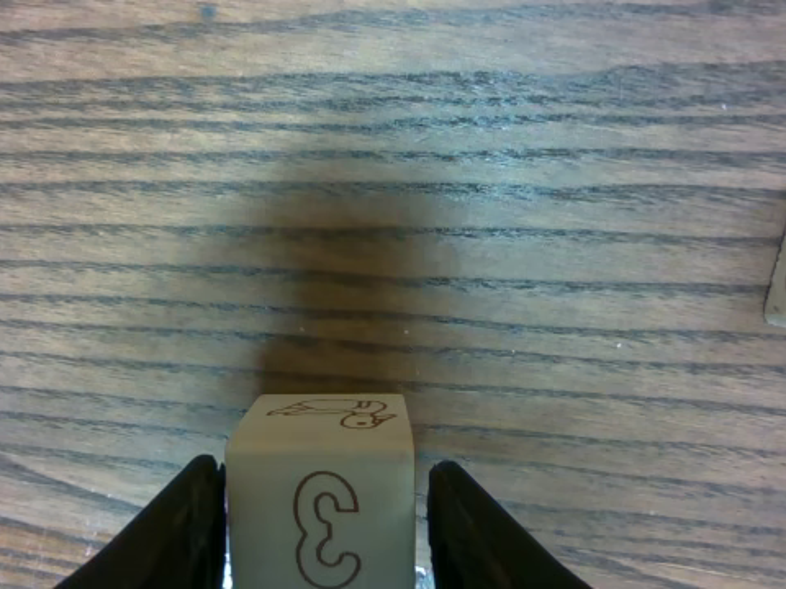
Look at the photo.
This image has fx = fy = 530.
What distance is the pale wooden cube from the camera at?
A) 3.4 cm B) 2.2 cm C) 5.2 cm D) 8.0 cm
D

